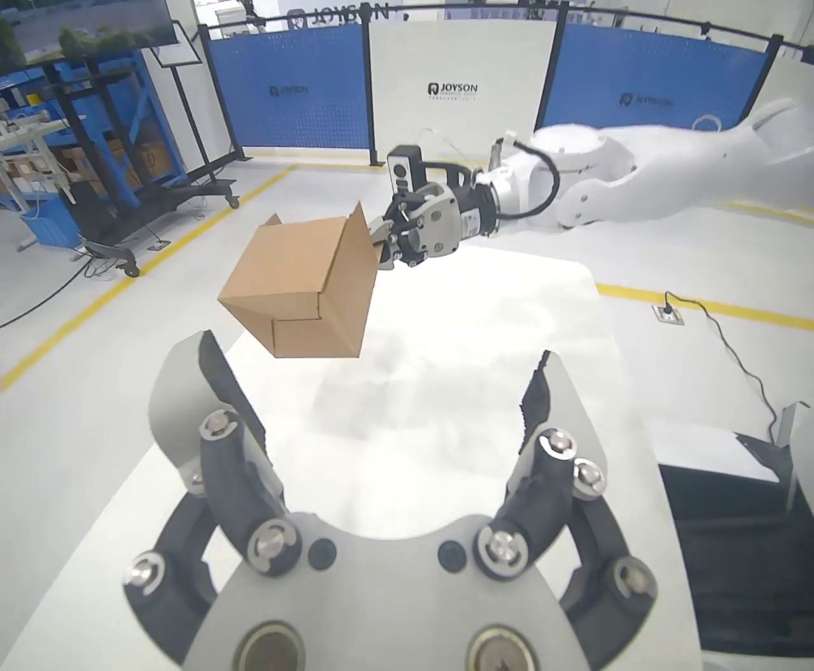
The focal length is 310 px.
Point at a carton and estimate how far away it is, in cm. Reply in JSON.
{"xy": [299, 295], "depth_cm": 19.1}
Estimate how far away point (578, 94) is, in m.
2.184
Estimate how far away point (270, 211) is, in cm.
230.1
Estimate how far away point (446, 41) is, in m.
2.162
